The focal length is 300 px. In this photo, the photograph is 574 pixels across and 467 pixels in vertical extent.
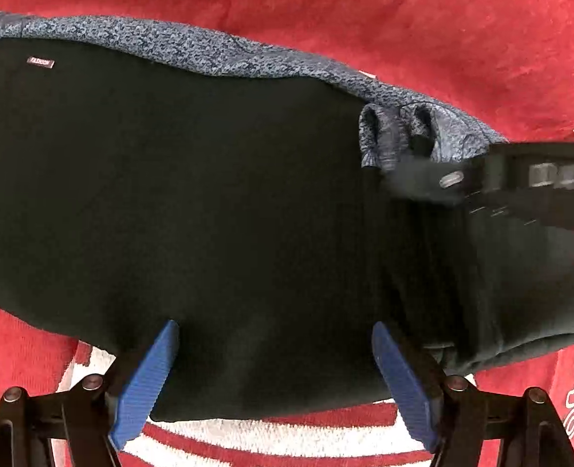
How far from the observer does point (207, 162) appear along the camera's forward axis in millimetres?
150

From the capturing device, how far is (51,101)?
135 millimetres

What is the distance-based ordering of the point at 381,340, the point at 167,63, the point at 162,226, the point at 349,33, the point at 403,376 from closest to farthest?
the point at 403,376, the point at 381,340, the point at 162,226, the point at 167,63, the point at 349,33

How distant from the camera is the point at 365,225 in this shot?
15.0 centimetres

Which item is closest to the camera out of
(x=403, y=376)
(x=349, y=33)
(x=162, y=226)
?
(x=403, y=376)

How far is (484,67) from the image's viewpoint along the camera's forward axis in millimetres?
197

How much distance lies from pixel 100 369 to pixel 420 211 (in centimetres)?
18.6

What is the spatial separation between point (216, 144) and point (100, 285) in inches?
3.65

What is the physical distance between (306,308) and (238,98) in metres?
0.124

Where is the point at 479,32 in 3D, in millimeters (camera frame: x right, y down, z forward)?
(155, -160, 166)

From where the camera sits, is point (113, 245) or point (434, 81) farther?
point (434, 81)

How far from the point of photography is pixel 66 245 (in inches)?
4.76

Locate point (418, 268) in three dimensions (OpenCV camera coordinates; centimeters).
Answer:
(6.5, 1.7, 14.0)

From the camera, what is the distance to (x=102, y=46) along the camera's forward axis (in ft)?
0.483

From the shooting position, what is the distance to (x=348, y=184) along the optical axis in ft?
0.516

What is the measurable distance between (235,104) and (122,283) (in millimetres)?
116

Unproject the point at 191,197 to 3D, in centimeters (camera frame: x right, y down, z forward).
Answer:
(-4.6, -1.8, 14.3)

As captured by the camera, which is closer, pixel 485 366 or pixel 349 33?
pixel 485 366

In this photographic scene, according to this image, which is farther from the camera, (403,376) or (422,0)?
(422,0)

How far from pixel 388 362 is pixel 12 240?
184 millimetres

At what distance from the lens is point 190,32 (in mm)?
158

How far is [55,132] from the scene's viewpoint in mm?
133

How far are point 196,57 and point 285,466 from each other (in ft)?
0.784
